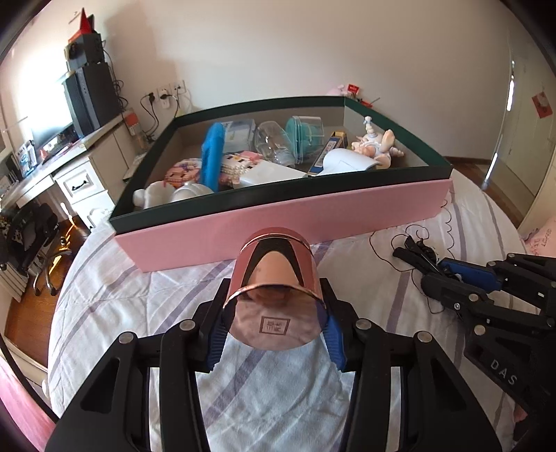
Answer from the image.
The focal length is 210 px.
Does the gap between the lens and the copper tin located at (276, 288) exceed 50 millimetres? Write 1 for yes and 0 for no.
1
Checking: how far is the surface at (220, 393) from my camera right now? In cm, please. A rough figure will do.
9 centimetres
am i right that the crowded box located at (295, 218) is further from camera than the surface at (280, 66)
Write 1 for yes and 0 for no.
0
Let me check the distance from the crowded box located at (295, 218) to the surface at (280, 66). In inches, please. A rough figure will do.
49 inches
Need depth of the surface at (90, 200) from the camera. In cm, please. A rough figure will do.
76 centimetres
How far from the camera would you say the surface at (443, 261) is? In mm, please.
125 millimetres
